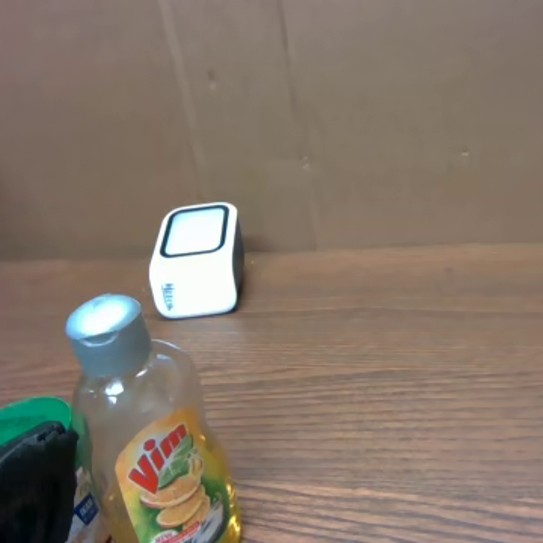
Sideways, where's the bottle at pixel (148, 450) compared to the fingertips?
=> Left: 3.3 inches
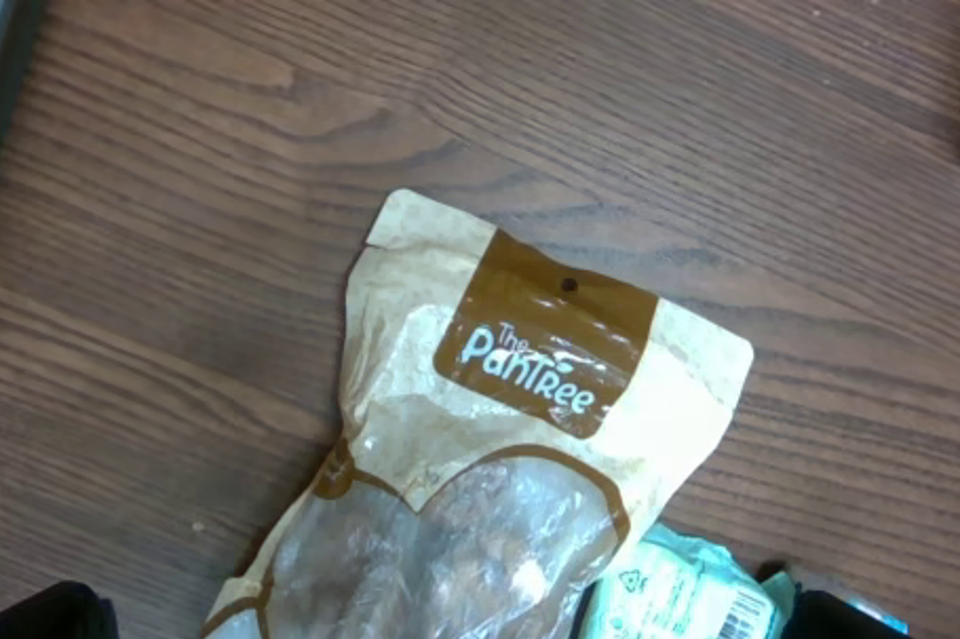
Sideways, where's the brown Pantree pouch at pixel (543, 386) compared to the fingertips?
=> Right: 1.5 inches
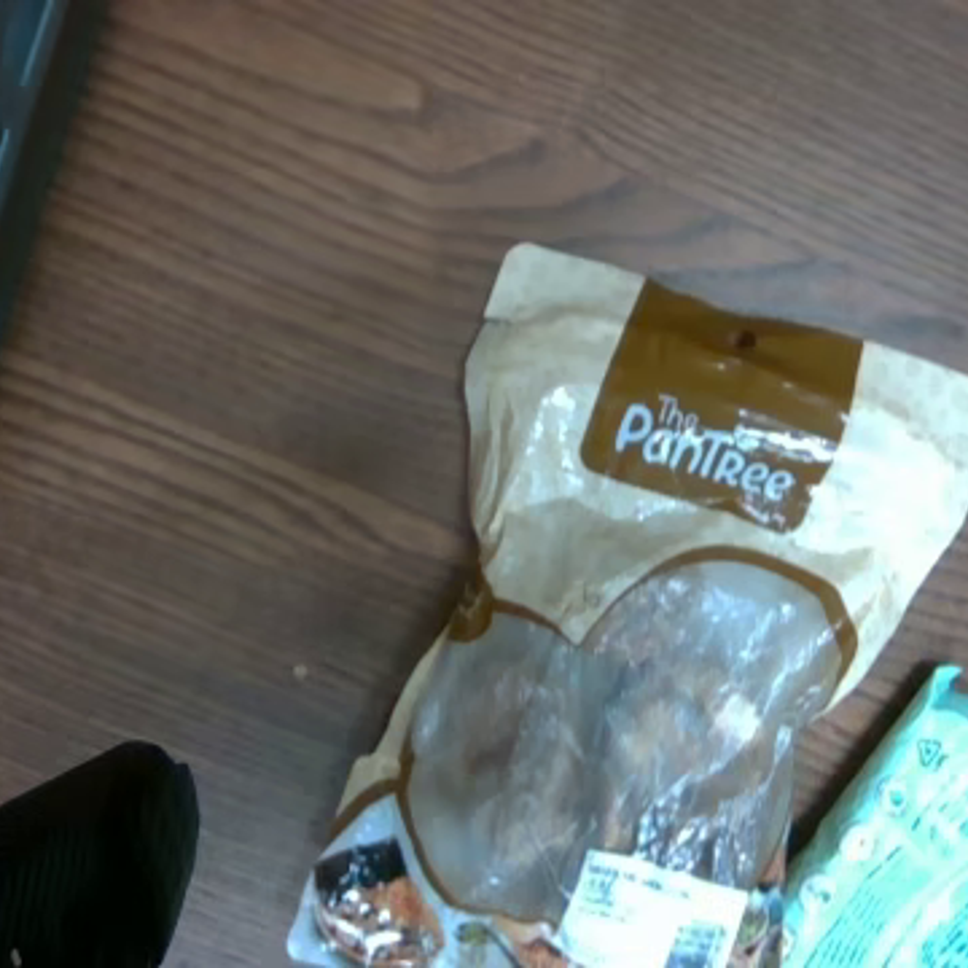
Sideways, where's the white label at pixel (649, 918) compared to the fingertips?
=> Right: 0.5 inches
